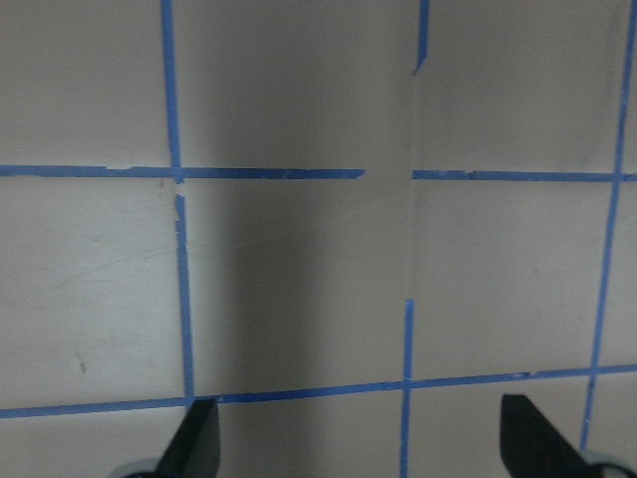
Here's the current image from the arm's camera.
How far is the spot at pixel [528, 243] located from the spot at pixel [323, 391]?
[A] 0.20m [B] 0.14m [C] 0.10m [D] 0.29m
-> D
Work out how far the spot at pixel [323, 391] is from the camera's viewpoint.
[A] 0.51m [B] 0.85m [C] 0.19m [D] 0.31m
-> A
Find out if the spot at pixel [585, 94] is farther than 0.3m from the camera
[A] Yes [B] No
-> A
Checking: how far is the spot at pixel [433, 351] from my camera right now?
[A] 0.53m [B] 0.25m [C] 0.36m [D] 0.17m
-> A
